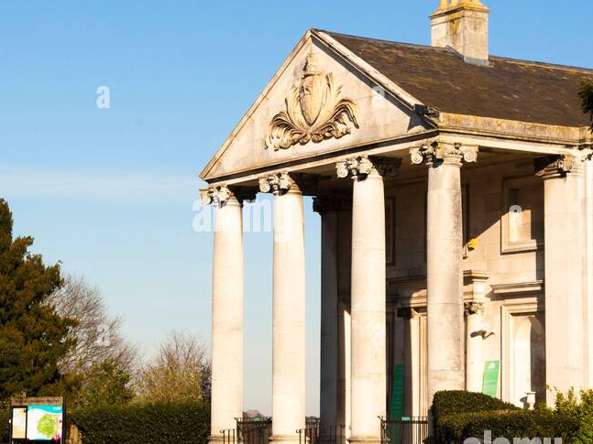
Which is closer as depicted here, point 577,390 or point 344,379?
point 577,390

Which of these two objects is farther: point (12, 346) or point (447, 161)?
point (12, 346)

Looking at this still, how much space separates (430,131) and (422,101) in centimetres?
108

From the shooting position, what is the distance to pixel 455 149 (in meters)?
36.4

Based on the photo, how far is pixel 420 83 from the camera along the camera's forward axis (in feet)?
127

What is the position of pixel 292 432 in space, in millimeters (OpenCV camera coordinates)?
(-105, 6149, 40907)

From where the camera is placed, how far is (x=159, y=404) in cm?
4457

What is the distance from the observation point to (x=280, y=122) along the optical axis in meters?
41.9

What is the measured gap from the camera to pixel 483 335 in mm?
41324

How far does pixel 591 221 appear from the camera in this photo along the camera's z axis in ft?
125

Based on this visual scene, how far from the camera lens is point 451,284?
3612cm

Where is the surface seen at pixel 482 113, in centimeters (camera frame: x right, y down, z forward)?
(491, -288, 3750)

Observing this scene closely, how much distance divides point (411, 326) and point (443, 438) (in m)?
13.8

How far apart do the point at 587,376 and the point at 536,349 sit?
2.93 m

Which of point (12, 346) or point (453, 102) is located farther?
point (12, 346)

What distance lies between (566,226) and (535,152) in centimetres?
218

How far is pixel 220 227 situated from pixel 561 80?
11524 mm

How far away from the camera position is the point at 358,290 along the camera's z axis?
38496 millimetres

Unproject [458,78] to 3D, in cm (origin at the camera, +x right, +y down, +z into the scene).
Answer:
(464, -411, 4059)

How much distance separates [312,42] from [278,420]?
11040mm

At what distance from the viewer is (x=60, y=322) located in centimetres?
5931
